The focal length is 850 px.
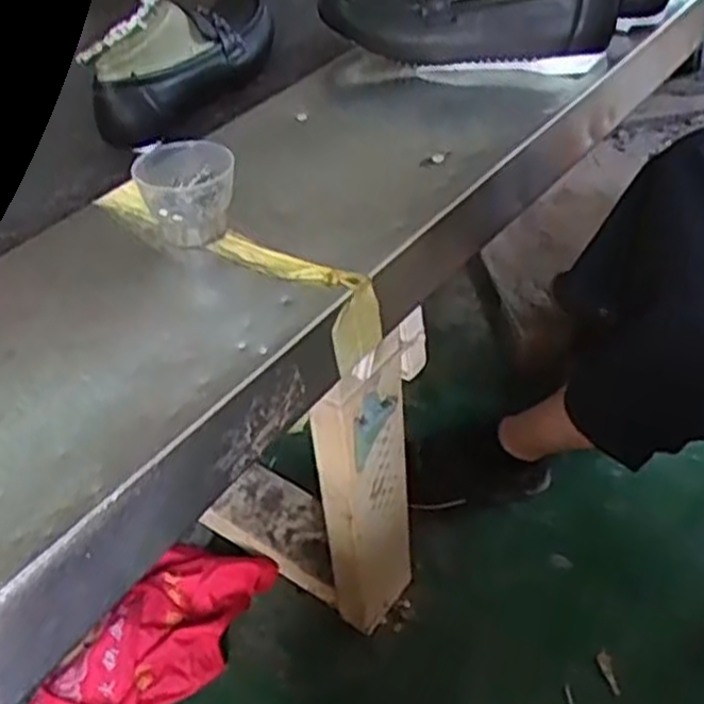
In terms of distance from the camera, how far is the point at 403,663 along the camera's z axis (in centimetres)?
105.0

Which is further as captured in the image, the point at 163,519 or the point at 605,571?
the point at 605,571

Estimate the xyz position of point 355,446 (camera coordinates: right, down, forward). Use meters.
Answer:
(0.004, 0.092, 0.833)

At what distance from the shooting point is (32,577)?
37.6cm

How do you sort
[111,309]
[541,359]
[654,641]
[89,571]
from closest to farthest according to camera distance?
[89,571]
[111,309]
[654,641]
[541,359]

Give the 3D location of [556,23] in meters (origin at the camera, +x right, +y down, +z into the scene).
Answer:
(0.169, -0.271, 0.691)

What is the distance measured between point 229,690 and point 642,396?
0.611 metres

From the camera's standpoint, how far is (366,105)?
2.367 ft

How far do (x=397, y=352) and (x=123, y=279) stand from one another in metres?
0.365

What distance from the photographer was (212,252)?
1.798ft

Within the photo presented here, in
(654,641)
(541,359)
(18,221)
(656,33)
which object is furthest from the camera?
(541,359)

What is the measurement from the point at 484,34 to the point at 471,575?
2.347 ft

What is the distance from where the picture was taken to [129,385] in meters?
0.460

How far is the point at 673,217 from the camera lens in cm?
85.6

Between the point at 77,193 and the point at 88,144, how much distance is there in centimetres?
9.8

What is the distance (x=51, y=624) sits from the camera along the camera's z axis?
0.386 meters

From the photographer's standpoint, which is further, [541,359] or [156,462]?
[541,359]

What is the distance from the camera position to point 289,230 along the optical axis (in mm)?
583

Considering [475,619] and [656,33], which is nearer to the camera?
[656,33]

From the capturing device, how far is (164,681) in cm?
105.4

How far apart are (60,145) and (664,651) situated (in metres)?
0.917

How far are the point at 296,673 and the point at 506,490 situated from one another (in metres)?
0.386

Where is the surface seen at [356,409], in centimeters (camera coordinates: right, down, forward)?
(0.5, 5.5, 81.1)
